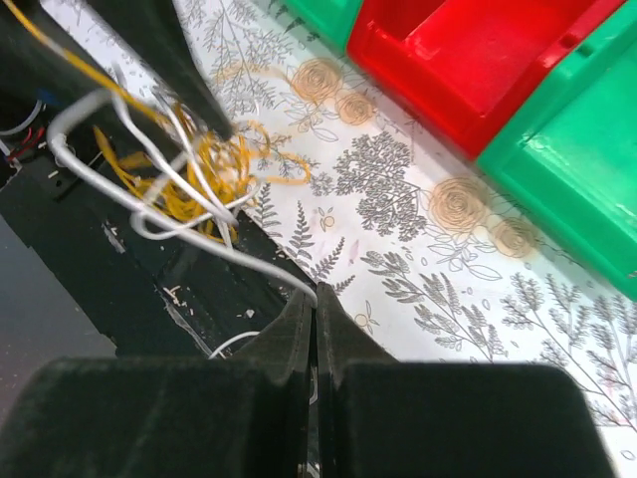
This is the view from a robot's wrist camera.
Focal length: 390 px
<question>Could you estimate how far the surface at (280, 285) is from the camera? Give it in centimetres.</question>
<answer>28.5 cm</answer>
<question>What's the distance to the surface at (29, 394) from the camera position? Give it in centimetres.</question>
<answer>3.2 cm</answer>
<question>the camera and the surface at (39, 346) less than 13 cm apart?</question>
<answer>no</answer>
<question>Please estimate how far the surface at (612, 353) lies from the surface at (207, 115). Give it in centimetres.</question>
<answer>26.2 cm</answer>
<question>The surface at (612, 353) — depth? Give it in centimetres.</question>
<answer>23.4 cm</answer>
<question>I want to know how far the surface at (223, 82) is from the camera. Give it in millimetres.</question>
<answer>323 mm</answer>
